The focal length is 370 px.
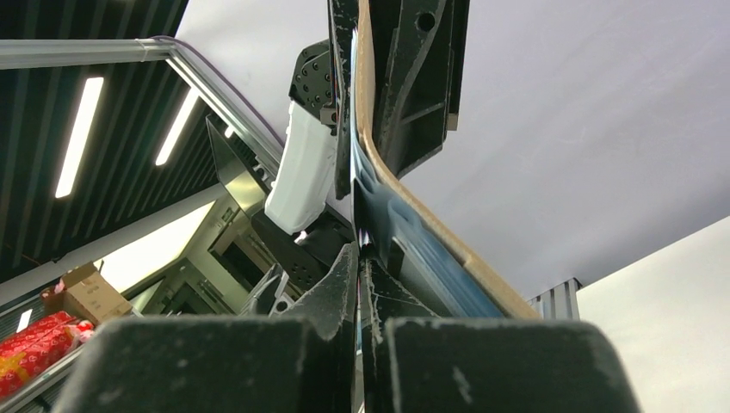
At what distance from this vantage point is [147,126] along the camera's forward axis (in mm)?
3064

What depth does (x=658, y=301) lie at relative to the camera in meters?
0.49

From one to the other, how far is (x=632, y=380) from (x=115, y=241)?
4443 mm

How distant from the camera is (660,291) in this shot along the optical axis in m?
0.50

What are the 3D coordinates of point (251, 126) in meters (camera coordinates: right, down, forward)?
(-0.243, -0.177, 0.812)

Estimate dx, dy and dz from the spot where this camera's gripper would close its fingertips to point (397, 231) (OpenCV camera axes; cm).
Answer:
(1.1, -1.0, -4.7)

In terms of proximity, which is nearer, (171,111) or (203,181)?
(171,111)

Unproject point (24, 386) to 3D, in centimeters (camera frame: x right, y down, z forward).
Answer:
(-214.4, 113.4, 234.6)

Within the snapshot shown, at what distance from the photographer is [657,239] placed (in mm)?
595

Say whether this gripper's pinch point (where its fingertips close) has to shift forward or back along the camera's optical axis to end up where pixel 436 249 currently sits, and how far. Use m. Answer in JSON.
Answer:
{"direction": "back", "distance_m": 0.060}

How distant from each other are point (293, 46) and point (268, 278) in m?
0.46

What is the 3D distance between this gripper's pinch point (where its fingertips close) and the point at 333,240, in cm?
33.6

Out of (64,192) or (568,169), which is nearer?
(568,169)

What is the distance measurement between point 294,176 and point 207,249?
5.04 meters

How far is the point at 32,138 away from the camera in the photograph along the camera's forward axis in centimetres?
231.8

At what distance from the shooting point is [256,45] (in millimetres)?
747

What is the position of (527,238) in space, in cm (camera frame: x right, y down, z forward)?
(30.3, 5.7, 68.5)

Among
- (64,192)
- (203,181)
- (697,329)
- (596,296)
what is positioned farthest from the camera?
(203,181)

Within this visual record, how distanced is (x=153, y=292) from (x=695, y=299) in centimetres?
537.3

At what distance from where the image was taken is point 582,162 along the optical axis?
1.955 feet

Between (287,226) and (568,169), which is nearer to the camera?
(287,226)

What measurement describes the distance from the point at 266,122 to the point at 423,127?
687 millimetres

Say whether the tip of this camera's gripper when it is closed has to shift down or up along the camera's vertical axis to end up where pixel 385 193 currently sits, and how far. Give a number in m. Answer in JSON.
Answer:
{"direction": "up", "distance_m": 0.021}

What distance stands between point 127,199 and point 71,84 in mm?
1615

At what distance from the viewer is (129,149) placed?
3102 millimetres

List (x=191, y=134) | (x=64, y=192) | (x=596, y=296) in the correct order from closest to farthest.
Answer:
(x=596, y=296)
(x=64, y=192)
(x=191, y=134)

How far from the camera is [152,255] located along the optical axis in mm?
4446
